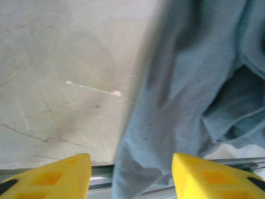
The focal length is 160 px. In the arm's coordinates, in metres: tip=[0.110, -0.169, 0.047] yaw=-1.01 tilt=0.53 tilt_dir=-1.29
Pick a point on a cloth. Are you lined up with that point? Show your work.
Cloth: pixel (174, 125)
Where the gripper would land: (109, 128)
Offset right in the picture ≈ 0.061 m
Offset up in the picture ≈ -0.022 m
Picture right, in the arm's axes = (cos(yaw), sin(yaw)) = (cos(-1.01), sin(-1.01)) = (0.532, -0.847)
Picture up, in the arm's axes = (-sin(yaw), cos(yaw)) = (0.847, 0.532)
Move = offset right × picture right + offset up × picture up = 0.061 × (0.532, -0.847) + (-0.022) × (0.847, 0.532) = (0.014, -0.063) m
Target = tip + move = (0.110, -0.169) + (0.014, -0.063) = (0.124, -0.232) m
Length of the move = √(0.014² + (-0.063)²) = 0.065 m
Lined up (within 0.02 m)? 0.065 ≥ 0.02, so no
